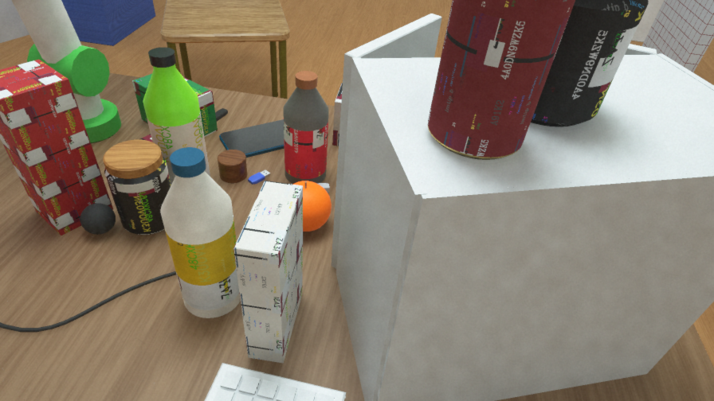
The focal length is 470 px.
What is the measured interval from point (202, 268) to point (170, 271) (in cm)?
12.6

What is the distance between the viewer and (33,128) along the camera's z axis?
523mm

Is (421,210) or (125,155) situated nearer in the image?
(421,210)

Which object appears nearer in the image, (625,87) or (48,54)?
(625,87)

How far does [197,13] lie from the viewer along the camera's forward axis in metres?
1.749

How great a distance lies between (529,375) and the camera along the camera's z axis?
0.462 metres

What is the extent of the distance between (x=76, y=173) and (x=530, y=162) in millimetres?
540

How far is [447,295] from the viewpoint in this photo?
0.343 m

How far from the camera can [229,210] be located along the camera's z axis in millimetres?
467

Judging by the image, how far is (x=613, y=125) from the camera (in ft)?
1.172

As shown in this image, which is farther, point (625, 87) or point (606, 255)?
point (625, 87)

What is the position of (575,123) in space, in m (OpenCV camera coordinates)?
(0.159, -0.056, 0.342)

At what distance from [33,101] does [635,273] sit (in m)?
0.611

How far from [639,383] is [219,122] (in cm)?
72.9

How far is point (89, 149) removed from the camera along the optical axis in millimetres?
586

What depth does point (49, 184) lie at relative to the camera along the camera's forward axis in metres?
0.565

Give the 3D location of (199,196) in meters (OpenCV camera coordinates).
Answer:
(-0.147, -0.004, 0.440)

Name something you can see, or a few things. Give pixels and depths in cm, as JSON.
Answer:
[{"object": "box", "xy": [49, 144], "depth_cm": 54.4}, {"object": "cylinder", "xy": [232, 165], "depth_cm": 69.6}, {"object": "bottle", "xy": [305, 131], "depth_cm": 66.1}]
